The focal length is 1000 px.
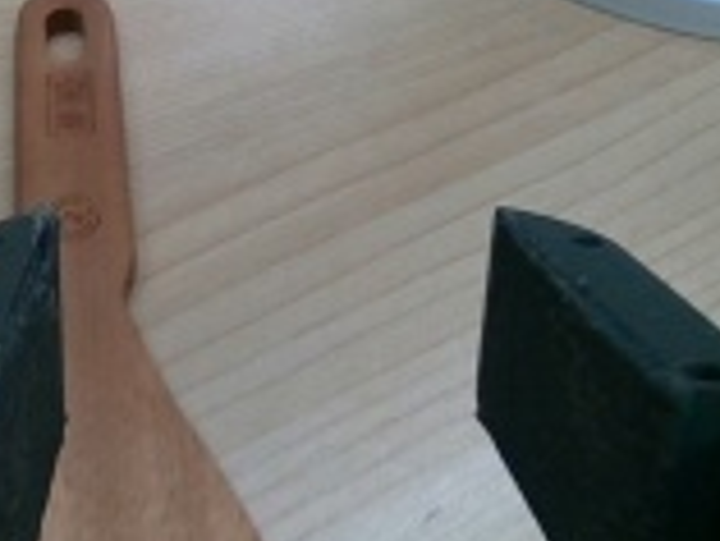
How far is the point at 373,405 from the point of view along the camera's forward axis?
0.204m

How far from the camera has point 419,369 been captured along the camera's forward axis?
0.692ft

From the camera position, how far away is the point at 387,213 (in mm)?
233

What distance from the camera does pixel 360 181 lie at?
23.7cm

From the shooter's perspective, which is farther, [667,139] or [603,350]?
[667,139]

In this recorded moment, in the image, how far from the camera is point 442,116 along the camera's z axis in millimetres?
253

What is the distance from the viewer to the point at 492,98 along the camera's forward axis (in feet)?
0.852

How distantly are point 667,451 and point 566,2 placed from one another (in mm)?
228

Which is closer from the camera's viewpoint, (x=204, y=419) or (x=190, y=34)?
(x=204, y=419)

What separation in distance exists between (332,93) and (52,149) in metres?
0.073

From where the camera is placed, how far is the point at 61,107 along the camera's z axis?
0.222m

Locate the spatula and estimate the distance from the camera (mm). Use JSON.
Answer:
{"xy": [116, 442], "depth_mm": 180}

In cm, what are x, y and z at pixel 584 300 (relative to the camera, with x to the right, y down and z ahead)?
(1.8, 0.2, 8.9)

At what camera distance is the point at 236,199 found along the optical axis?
22.7cm

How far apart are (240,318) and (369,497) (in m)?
0.045

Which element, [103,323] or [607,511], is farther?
[103,323]

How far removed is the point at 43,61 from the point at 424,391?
0.117 metres

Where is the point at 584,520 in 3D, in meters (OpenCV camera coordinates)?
(0.018, 0.021, 0.089)
